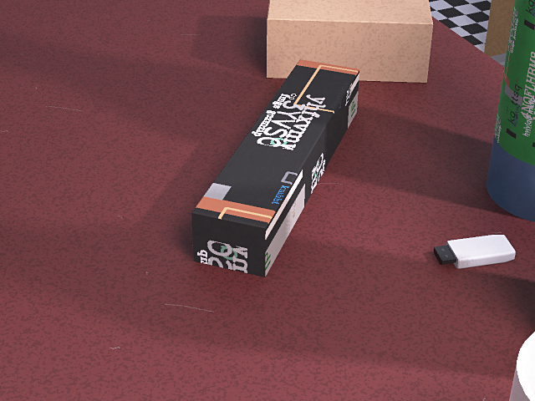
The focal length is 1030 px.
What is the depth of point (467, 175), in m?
0.688
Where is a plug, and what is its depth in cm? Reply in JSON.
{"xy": [476, 251], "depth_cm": 60.6}
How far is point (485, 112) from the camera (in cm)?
75.7
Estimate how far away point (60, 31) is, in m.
0.863
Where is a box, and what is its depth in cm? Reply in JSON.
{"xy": [275, 170], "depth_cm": 62.4}
